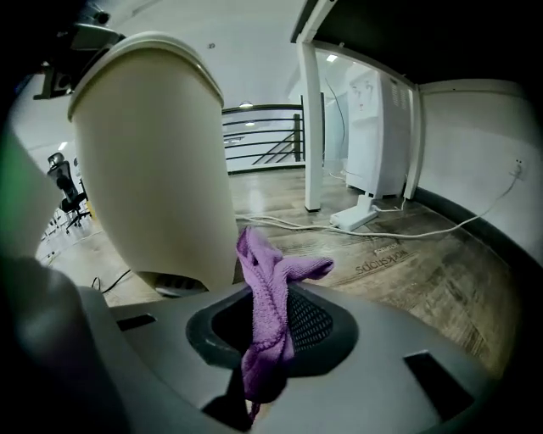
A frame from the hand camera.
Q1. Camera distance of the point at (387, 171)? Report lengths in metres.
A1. Around 0.545m.

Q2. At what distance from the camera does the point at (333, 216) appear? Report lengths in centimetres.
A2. Around 41.9cm.

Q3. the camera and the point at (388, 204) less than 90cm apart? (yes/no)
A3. Yes.

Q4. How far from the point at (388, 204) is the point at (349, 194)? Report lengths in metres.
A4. Around 0.226m.

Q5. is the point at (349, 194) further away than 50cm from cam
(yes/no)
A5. Yes.

